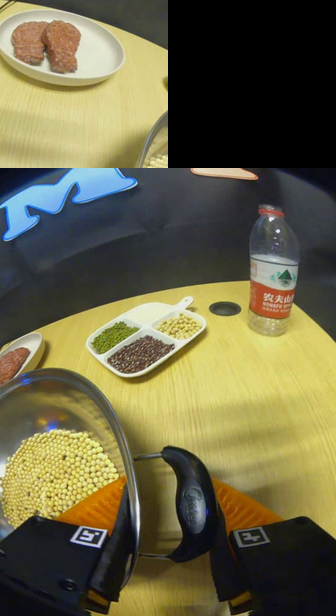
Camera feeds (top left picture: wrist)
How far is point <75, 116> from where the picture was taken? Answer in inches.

approx. 8.6in

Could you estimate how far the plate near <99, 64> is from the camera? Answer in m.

approx. 0.309m

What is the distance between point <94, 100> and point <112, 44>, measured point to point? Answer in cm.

approx. 15.6cm

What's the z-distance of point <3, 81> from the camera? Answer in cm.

approx. 22.1cm

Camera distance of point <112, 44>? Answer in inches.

approx. 13.8in

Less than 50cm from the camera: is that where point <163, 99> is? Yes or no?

yes

